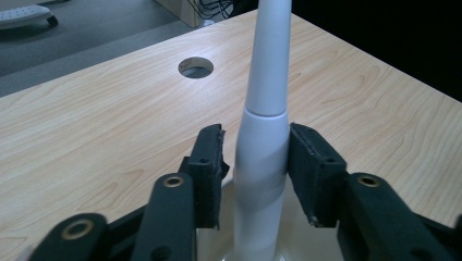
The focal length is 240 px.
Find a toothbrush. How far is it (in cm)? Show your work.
Pixel: (262, 135)
Opposite edges: (240, 128), (289, 132)
Size in pixels = sqrt((289 - 240)^2 + (132 - 128)^2) = 49 px
Physical size: about 1.9 cm
Depth = focal length * physical size / size in pixels = 240 * 1.9 / 49 = 9.3 cm
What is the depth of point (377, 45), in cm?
54.5
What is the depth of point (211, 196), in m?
0.075
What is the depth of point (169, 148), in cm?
24.6
